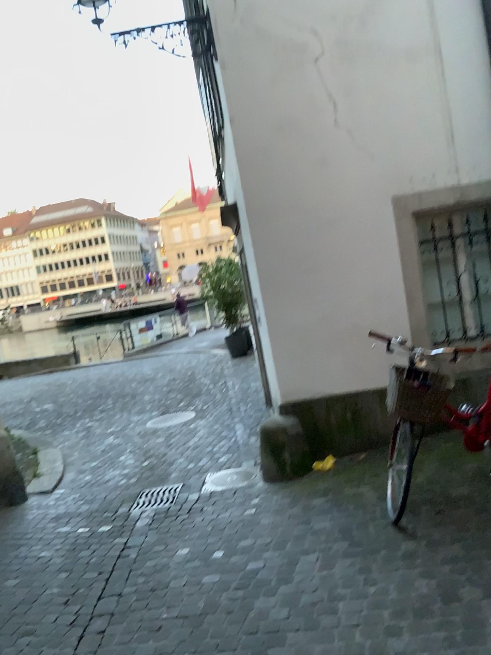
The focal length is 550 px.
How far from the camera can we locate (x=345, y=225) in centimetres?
459

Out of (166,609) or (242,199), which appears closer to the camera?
(166,609)

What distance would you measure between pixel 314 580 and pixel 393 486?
676 mm

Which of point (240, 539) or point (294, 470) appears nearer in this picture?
point (240, 539)

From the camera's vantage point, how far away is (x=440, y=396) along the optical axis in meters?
3.03

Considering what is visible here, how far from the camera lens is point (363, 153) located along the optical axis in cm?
452

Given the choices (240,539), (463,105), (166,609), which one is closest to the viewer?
(166,609)

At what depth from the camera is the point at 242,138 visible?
4.55 metres

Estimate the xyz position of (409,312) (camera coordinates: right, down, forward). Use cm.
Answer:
(140, -7, 464)

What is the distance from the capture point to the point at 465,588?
2.44 m

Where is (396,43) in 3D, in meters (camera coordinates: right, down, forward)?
(1.23, -2.24, 4.42)

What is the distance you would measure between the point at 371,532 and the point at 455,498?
595mm

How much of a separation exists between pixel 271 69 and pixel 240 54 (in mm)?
280

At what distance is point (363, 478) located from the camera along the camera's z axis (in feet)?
13.5

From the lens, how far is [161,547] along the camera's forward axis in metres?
3.62

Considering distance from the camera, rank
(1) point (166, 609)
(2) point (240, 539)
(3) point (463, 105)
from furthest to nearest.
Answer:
1. (3) point (463, 105)
2. (2) point (240, 539)
3. (1) point (166, 609)

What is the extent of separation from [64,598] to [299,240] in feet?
10.2

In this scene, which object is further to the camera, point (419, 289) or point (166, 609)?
point (419, 289)

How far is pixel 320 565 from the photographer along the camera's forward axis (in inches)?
114

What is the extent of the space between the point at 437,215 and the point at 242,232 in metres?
1.65

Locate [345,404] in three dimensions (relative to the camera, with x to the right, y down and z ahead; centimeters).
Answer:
(89, 74, 482)

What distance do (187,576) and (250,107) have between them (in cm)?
354

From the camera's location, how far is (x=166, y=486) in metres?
4.97
